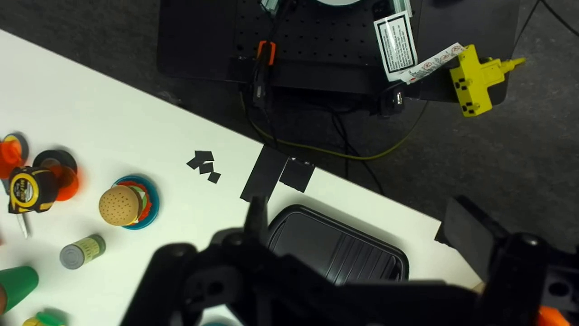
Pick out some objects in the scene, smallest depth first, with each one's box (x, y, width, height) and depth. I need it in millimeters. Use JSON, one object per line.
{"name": "white label card", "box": [374, 11, 43, 70], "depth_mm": 494}
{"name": "yellow power adapter", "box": [450, 44, 76, 73], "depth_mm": 507}
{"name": "yellow black tape measure", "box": [9, 167, 50, 47], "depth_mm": 554}
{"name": "small tin can", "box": [60, 234, 46, 35], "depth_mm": 563}
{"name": "green cup", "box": [0, 266, 38, 49], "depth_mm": 586}
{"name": "black plastic tray", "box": [268, 205, 141, 80], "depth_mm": 586}
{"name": "black tape piece", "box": [279, 158, 36, 34], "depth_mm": 595}
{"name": "black tape piece", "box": [240, 146, 49, 56], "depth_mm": 597}
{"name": "black tape piece", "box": [33, 149, 44, 24], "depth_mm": 601}
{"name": "blue plate", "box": [113, 175, 47, 55], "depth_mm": 602}
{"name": "black tape piece", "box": [194, 151, 20, 10], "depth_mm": 603}
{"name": "black tape piece", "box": [199, 162, 15, 12], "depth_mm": 604}

